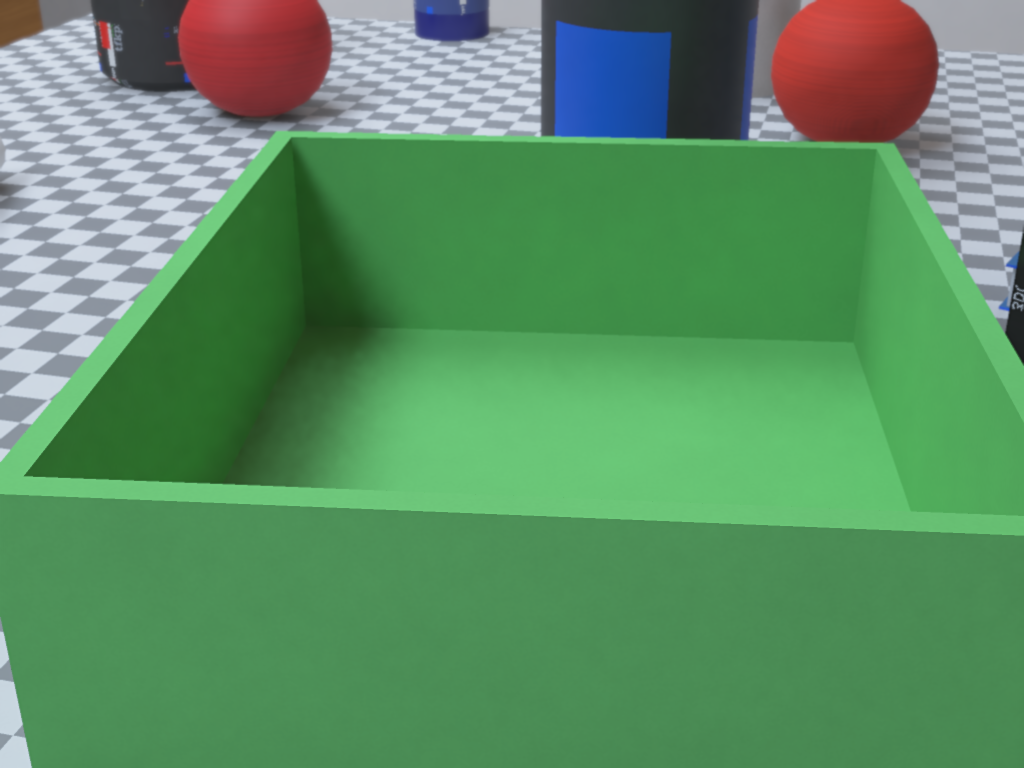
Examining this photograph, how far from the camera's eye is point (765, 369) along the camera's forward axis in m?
0.385

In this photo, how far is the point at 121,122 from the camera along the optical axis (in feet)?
2.050

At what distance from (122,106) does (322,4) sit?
1.550 feet

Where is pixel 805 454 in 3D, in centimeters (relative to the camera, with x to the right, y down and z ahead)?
(7.3, 1.8, 34.2)

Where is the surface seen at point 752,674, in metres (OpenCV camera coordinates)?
(0.038, 0.046, 0.217)

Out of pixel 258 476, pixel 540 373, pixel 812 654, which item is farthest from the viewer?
pixel 540 373

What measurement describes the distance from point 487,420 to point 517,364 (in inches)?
1.37

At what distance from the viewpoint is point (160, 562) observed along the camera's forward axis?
21.6 cm

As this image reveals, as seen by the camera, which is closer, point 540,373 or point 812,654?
point 812,654

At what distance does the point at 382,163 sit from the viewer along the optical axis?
1.275 feet

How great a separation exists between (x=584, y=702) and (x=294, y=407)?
6.54 inches

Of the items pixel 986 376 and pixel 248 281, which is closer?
pixel 986 376

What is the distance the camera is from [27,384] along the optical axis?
0.385 meters

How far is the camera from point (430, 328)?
41.0 cm

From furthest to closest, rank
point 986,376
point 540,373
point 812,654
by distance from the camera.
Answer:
point 540,373, point 986,376, point 812,654

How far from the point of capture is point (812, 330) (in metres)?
0.401

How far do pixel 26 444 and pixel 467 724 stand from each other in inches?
3.41

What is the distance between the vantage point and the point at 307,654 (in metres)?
0.222

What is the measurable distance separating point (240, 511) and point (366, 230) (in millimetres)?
198

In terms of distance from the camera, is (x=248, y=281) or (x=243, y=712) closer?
(x=243, y=712)

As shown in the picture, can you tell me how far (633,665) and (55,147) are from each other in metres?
0.455

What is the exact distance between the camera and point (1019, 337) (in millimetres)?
296

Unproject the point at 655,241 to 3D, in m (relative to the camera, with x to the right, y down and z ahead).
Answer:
(0.041, -0.041, 0.392)
